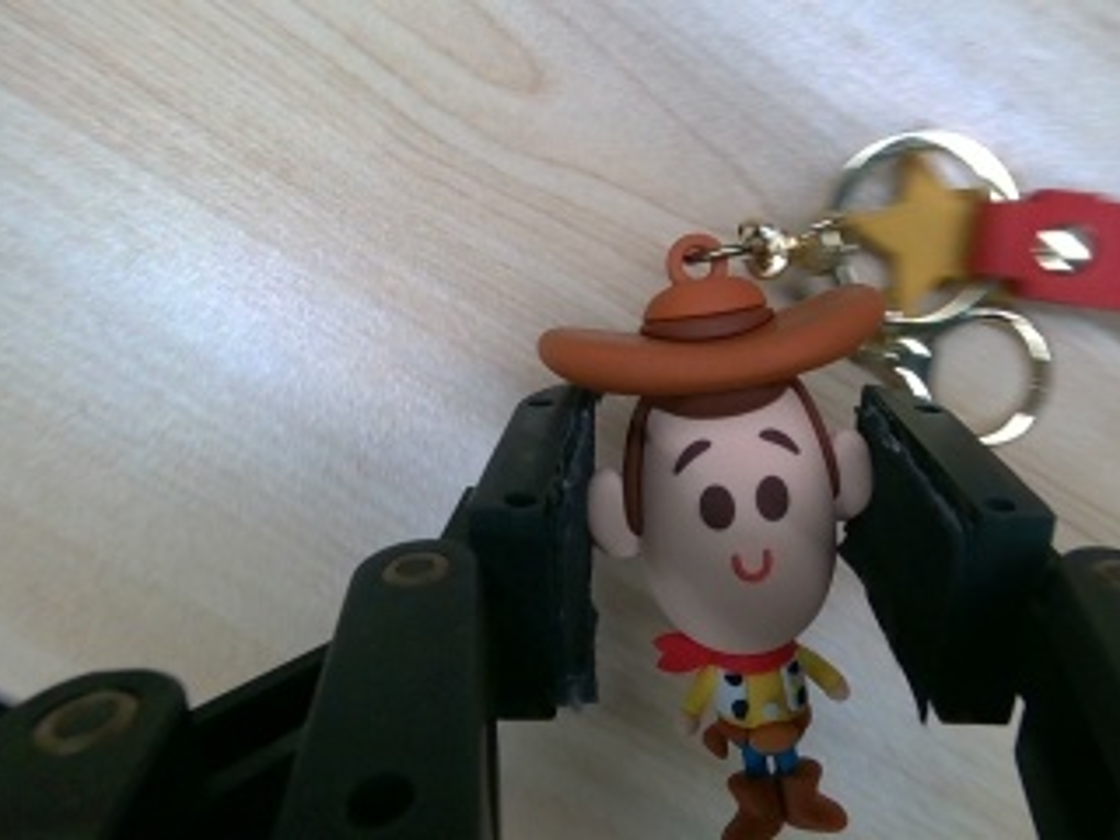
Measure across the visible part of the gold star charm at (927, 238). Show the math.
Actual span ~ 1.7 cm
Edges: (891, 205), (968, 277)
Span in pixels = sqrt((968 - 891)**2 + (277 - 205)**2) = 105 px
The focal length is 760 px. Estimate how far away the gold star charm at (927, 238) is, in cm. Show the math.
Distance = focal length * actual span / span in pixels = 760 * 1.7 / 105 = 12.3 cm
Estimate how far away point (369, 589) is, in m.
0.07
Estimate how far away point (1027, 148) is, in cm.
12.3
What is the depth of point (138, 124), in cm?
11.8
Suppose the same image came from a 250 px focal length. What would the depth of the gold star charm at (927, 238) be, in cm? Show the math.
Distance = focal length * actual span / span in pixels = 250 * 1.7 / 105 = 4.0 cm
